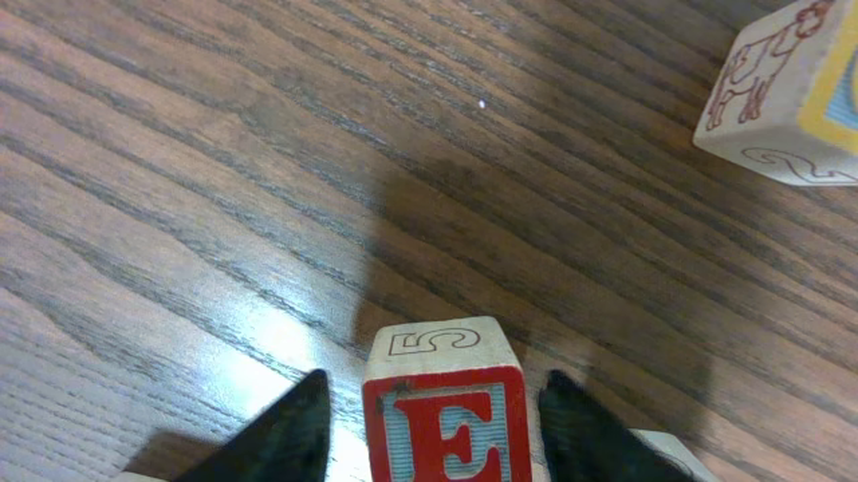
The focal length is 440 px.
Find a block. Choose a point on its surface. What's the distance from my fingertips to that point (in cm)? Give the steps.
Where the fingertips would meet: at (428, 395), depth ≈ 9.5 cm
Block: at (445, 410), depth ≈ 7.9 cm
Forward = object depth − fingertip depth = 7.9 − 9.5 = -1.6 cm
Right of the fingertips ≈ 0.3 cm
Down from the fingertips ≈ -0.3 cm
Total distance = √(forward² + right² + down²) = √((-1.6)² + 0.3² + (-0.3)²) = 1.7 cm
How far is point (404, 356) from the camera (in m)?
0.086
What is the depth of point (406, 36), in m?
0.100
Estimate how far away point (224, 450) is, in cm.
6.3
